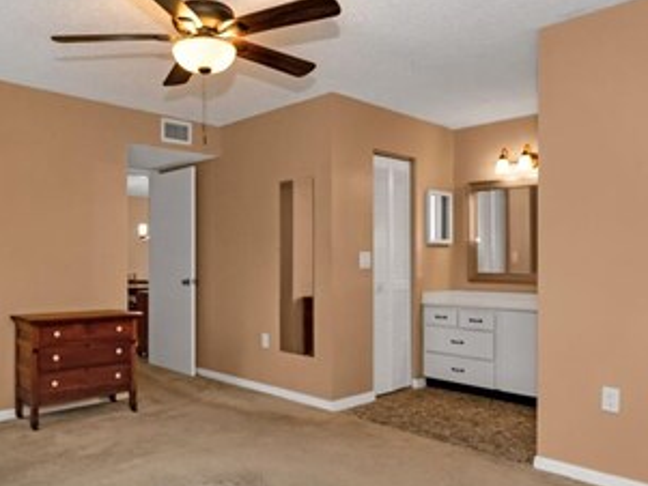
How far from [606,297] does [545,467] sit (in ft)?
3.34

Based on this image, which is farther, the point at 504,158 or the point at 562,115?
the point at 504,158

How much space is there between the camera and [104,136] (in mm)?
4798

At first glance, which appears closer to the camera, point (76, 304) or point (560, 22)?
point (560, 22)

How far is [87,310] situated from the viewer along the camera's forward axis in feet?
15.0

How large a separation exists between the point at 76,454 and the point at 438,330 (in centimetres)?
335

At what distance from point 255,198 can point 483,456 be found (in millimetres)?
2917

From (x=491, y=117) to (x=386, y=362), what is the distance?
96.6 inches

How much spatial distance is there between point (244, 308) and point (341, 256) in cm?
120

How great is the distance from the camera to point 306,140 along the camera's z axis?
4.89 m

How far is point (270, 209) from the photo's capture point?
204 inches

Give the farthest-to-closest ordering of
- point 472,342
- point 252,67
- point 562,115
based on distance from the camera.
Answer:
point 472,342, point 252,67, point 562,115

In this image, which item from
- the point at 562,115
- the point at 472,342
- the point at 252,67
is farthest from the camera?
the point at 472,342

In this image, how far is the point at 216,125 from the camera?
570 centimetres

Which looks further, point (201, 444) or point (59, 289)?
point (59, 289)

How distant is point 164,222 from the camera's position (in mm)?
6162

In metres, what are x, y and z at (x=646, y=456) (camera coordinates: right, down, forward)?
(1.62, 1.10, 3.07)

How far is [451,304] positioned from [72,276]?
3.31 meters

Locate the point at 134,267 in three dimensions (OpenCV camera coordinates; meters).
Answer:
(-3.27, 0.43, 9.68)

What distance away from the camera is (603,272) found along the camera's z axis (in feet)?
10.7

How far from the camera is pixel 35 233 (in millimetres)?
4337

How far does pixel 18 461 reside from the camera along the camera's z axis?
3.24 m

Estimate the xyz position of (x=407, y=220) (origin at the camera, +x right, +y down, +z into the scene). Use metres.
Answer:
(0.75, -0.20, 5.57)
